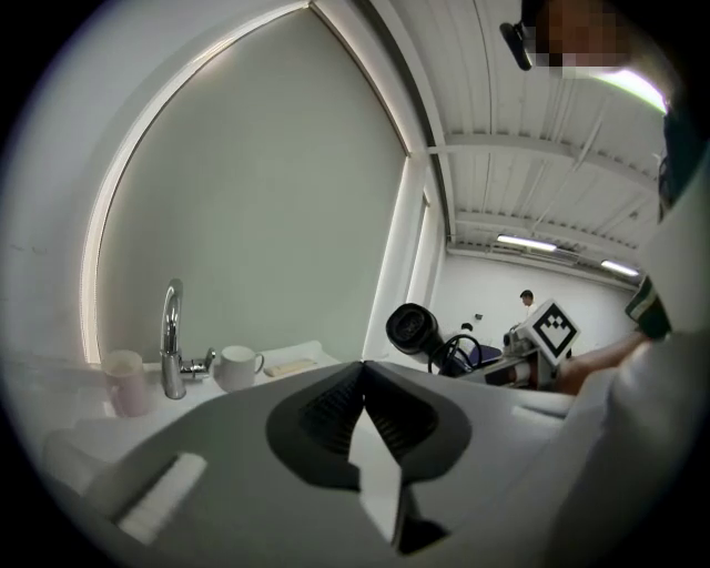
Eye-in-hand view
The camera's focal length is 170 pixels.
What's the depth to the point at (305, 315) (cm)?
Somewhere near 80.7 centimetres.

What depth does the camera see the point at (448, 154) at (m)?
It's 1.649 metres away.

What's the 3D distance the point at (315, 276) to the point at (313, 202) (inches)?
Close to 14.0 inches.

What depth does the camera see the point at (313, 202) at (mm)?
That's 714 millimetres.

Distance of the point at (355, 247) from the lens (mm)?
Maybe 1062 millimetres.

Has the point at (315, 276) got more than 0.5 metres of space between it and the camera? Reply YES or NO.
YES

